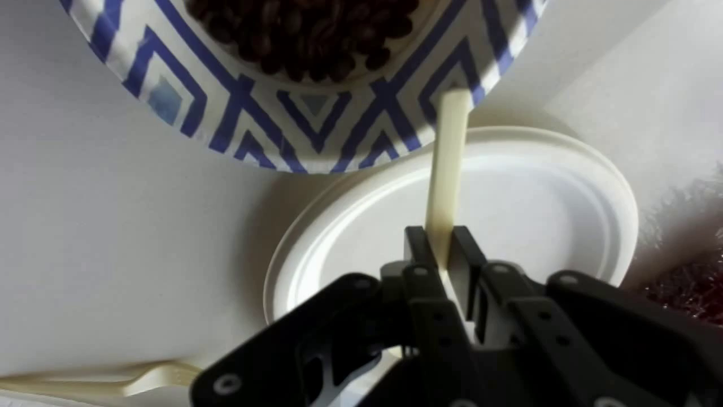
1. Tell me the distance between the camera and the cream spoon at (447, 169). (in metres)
approx. 0.149 m
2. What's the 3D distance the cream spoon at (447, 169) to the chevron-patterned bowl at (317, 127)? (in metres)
approx. 0.058 m
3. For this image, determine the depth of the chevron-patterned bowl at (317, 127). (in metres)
approx. 0.173 m
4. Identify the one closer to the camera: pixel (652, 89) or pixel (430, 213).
pixel (430, 213)
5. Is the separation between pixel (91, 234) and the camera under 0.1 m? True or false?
false
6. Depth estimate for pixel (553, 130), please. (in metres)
approx. 0.216 m
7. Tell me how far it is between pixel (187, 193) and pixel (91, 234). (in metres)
approx. 0.055 m
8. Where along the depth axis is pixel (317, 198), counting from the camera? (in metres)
approx. 0.215 m
